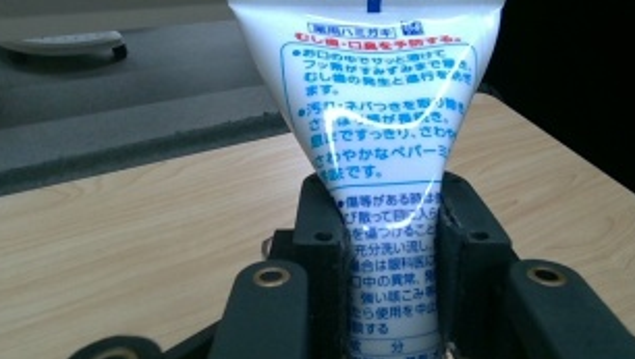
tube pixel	x=376, y=119
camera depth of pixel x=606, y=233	16 in
